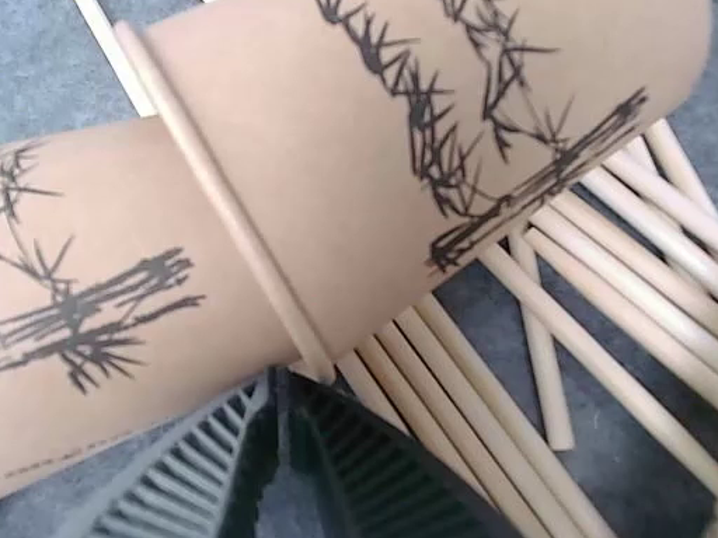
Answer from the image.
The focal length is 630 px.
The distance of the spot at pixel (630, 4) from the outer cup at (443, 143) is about 39 millimeters.
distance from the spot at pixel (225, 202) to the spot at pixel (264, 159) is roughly 9 millimeters
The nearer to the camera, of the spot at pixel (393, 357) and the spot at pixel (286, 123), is the spot at pixel (286, 123).
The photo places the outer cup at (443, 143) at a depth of 100 millimeters.
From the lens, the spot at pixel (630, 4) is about 107 millimeters away.
